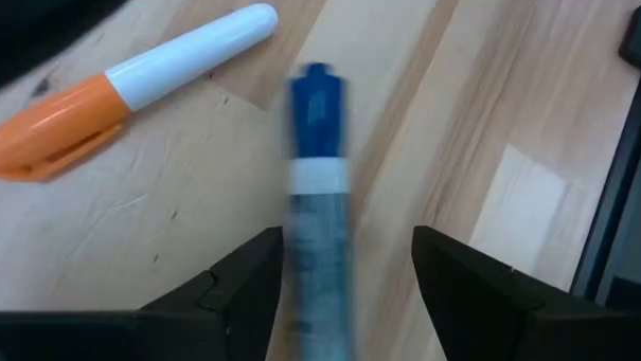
- What's the distance to the barrel near (321, 248) from the camera position?
Options: 7.2 inches | 3.7 inches
- 3.7 inches
- What's the distance to the orange-capped marker near (138, 87) from the camera position?
Options: 6.1 inches | 3.4 inches | 1.0 inches | 1.9 inches
- 3.4 inches
- What's the distance to the blue-capped marker near (319, 170) from the camera position?
Options: 28.6 inches | 14.4 inches | 7.3 inches | 3.7 inches
- 3.7 inches
- What's the distance to pixel (577, 76) from the camera position?
Options: 5.1 inches | 2.5 inches
- 5.1 inches
- What's the distance to pixel (216, 287) from the camera position?
Options: 1.3 inches | 2.6 inches
- 2.6 inches
- What's the distance to pixel (375, 352) from the camera position?
Options: 4.2 inches | 2.2 inches
- 4.2 inches
